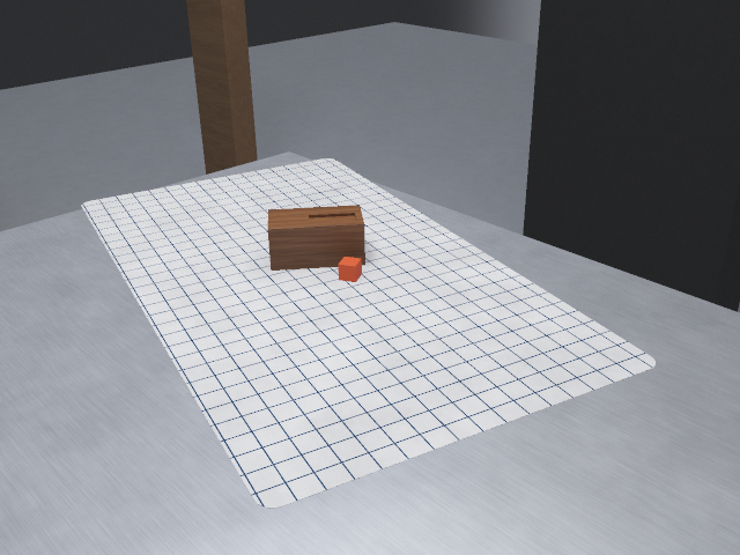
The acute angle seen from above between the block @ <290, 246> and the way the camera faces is 85 deg.
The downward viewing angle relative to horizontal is 27 deg.
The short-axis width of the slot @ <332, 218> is 24 millimeters.
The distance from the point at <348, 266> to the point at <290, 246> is 75 millimeters.
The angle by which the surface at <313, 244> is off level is 90 deg.
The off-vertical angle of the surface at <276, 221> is 90 deg.
